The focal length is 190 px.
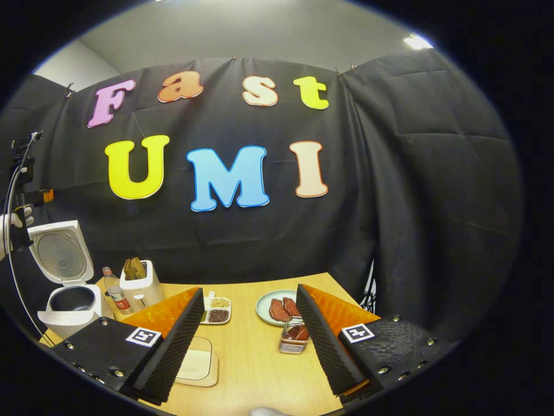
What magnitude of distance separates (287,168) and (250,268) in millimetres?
548

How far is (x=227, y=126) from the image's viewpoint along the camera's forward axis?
744mm

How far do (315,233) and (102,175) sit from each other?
1.074 meters

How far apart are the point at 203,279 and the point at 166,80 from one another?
118.6 cm

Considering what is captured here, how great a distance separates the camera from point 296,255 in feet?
2.833

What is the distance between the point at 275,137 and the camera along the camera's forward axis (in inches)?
32.19

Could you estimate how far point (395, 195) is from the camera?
0.800 meters

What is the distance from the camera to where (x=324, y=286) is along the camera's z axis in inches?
26.74

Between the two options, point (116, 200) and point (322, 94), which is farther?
point (322, 94)

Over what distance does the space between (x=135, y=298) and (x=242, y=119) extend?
91.5 centimetres

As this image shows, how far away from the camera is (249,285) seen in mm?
701

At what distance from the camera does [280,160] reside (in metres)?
0.827

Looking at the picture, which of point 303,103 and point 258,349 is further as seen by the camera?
point 303,103

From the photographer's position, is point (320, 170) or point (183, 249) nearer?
point (183, 249)

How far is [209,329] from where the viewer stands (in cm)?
41.8

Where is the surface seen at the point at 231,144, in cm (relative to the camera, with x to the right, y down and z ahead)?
(-19.0, -32.0, 75.5)

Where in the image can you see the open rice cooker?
(64, 277)

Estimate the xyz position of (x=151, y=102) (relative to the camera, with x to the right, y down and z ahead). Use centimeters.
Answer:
(-57.9, -60.0, 60.7)
